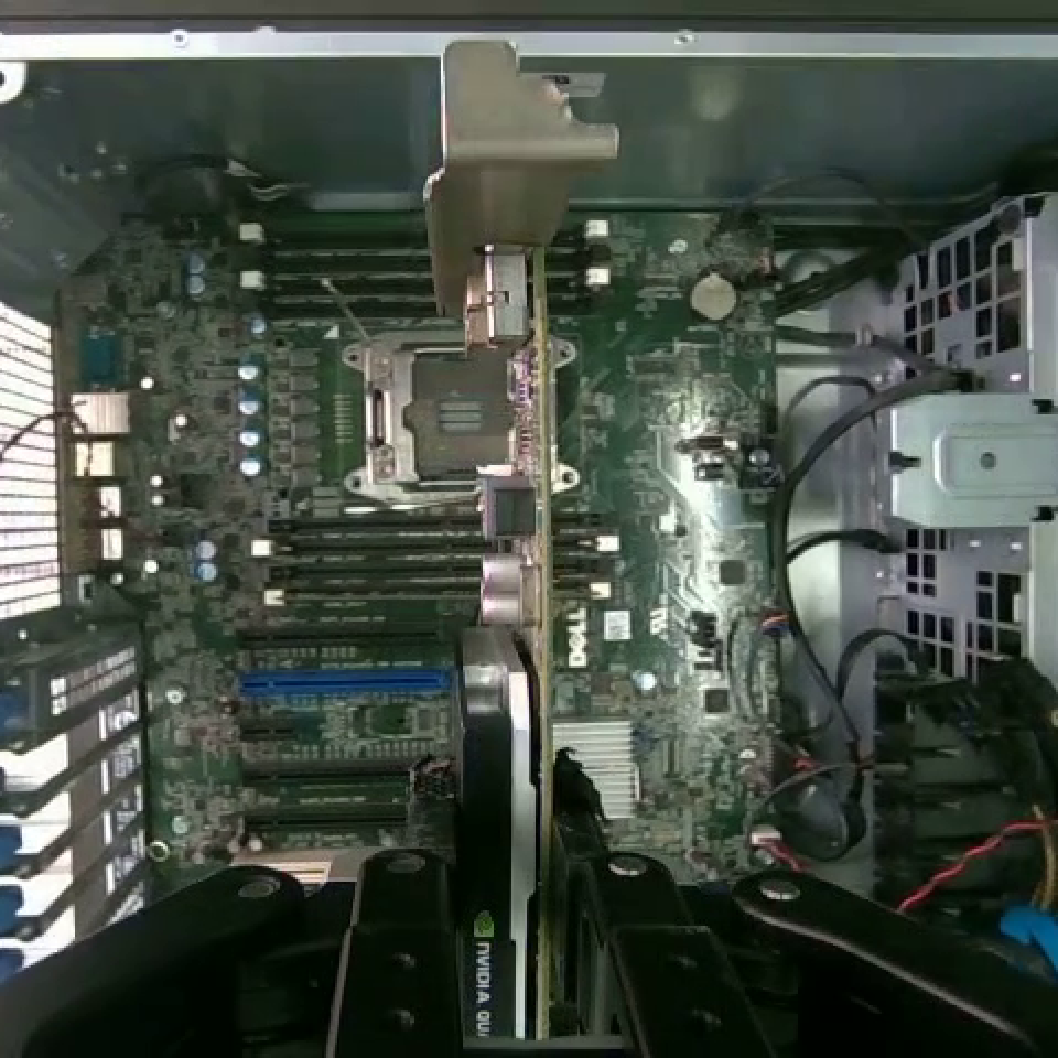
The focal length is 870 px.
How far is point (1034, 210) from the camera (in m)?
0.316
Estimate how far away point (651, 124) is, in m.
0.299
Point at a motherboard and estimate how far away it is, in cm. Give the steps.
Pixel: (294, 534)
Edges: (78, 551), (765, 537)
Size in pixels = √((765 − 78)² + (551 − 537)²) = 687 px
Physical size ≈ 30.1 cm
Distance from the camera = focal length × physical size / size in pixels = 870 × 30.1 / 687 = 38.1 cm
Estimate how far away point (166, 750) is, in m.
0.387
